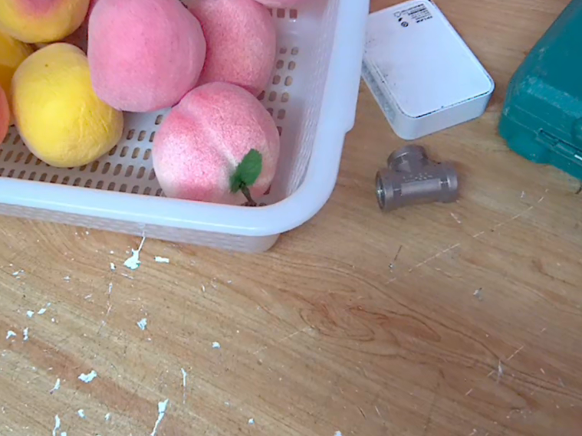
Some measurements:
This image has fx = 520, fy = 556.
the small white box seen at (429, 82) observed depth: 36.6 cm.
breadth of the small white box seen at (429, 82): 7.5 cm.
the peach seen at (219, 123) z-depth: 30.4 cm.
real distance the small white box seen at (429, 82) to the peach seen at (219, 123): 16.5 cm.
